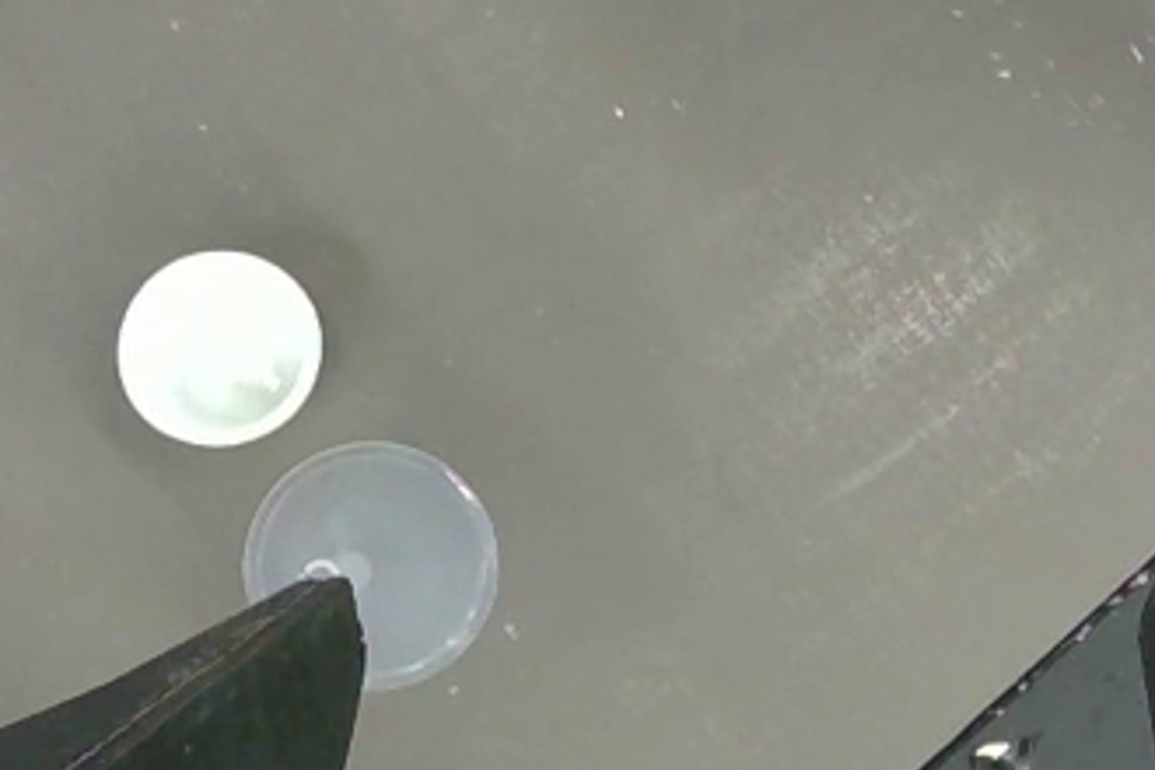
Would you mind estimating how wide the small white round cup seen at (222, 330) is? Answer in a sentence. -> That'd be about 4.5 cm.
Distance of the small white round cup seen at (222, 330) from the lens? Answer in a sentence. -> Its depth is about 32.1 cm.
